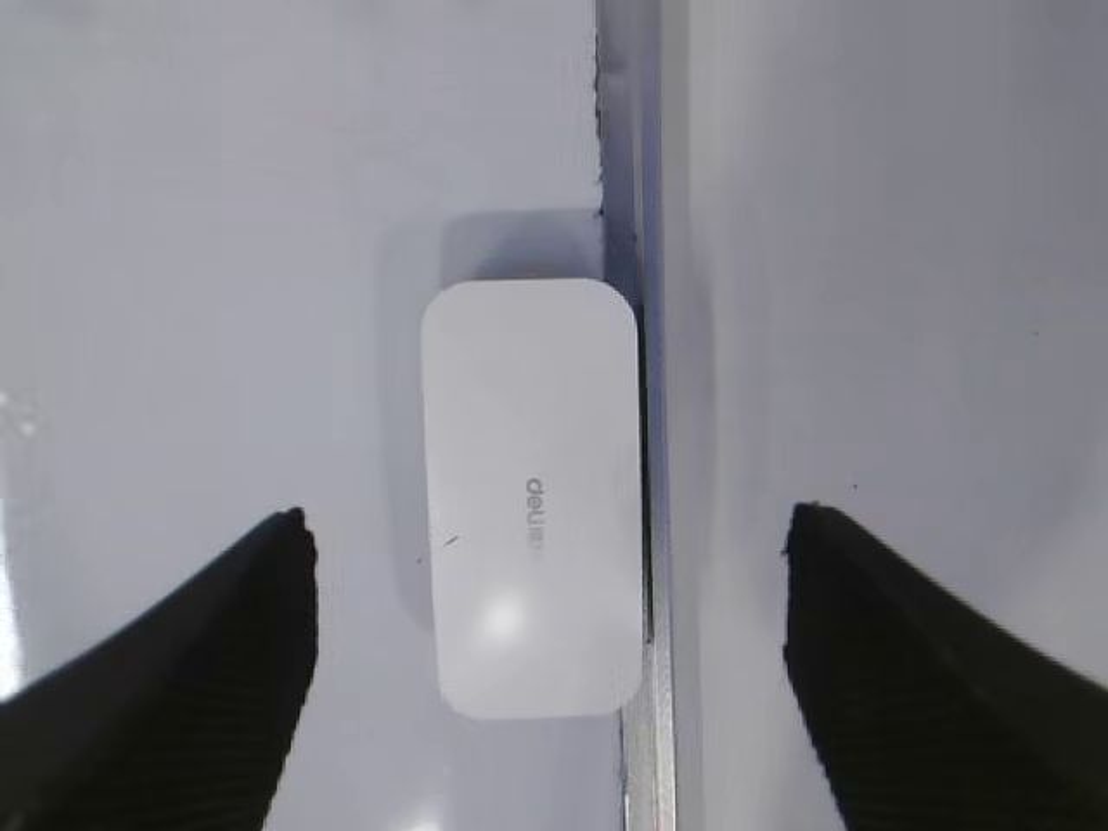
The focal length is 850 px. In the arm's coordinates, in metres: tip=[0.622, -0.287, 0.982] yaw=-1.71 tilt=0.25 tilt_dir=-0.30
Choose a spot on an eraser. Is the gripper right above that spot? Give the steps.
Eraser: at (535, 496)
Going straight down, the gripper lands at: (525, 397)
Gap right in the image: about 0.003 m
Gap up in the image: about -0.029 m
Image right, in the arm's axes = (cos(yaw), sin(yaw)) = (cos(-1.71), sin(-1.71)) = (-0.139, -0.990)
Image up, in the arm's axes = (-sin(yaw), cos(yaw)) = (0.990, -0.139)
Move = gap right * image right + gap up * image up = 0.003 * (-0.139, -0.990) + (-0.029) * (0.990, -0.139) = (-0.029, 0.001) m
Goal = tip + move = (0.622, -0.287) + (-0.029, 0.001) = (0.593, -0.286) m
Length of the move = sqrt((-0.029)^2 + 0.001^2) = 0.029 m
Lined up (within 0.02 m)? 0.029 >= 0.02, so no
